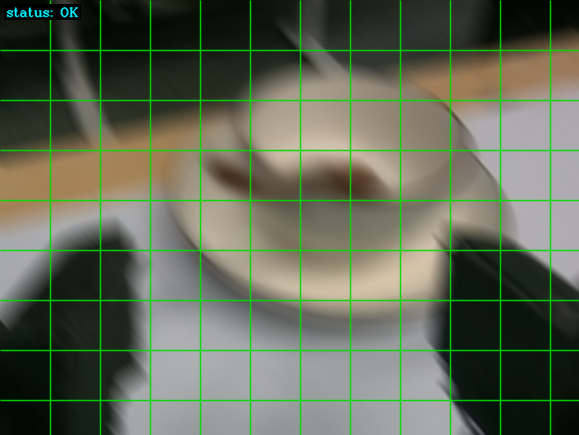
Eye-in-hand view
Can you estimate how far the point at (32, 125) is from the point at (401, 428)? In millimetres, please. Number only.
1490
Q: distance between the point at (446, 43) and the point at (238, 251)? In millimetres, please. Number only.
1835
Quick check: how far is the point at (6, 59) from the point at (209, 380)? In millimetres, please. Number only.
1816
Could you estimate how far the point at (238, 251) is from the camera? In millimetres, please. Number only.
303
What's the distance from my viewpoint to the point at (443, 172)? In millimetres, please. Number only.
293
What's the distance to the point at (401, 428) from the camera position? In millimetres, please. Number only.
244
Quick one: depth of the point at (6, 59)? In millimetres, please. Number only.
1744
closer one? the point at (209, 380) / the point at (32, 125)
point at (209, 380)
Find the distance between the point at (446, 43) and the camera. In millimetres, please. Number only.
1959
